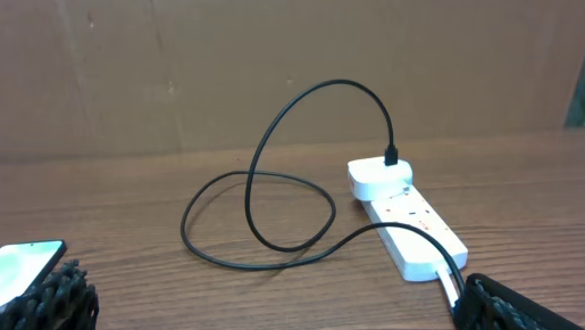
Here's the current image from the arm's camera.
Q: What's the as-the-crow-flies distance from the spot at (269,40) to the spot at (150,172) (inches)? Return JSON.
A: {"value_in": 11}
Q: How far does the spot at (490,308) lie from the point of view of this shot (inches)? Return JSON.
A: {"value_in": 3}
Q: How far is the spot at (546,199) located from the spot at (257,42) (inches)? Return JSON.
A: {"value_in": 17}
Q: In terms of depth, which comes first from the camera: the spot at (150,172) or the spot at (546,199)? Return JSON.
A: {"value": "spot at (546,199)"}
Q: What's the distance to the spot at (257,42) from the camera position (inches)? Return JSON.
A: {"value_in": 22}
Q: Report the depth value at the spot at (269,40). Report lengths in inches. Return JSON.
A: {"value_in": 22}
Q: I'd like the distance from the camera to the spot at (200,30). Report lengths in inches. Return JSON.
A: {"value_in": 22}
